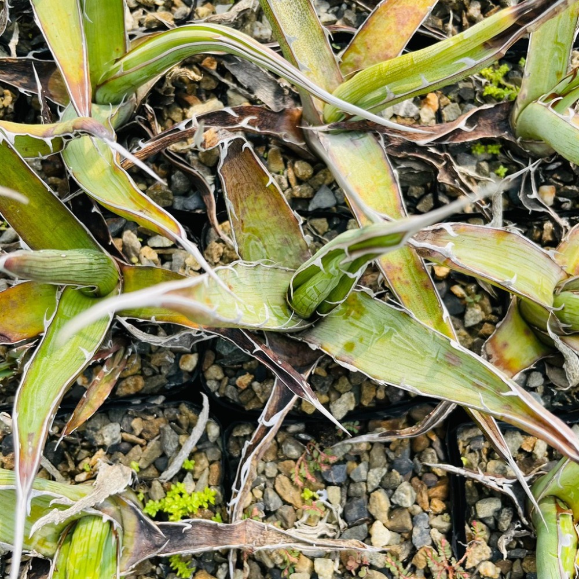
End to end, the pebble at 380,505 spans about 1 centimeter.
The segment joining the small green weed at 180,502 and the pebble at 380,505 has a length of 6 centimeters.
The longest side of the small green weed at 180,502 is approximately 2 centimeters.
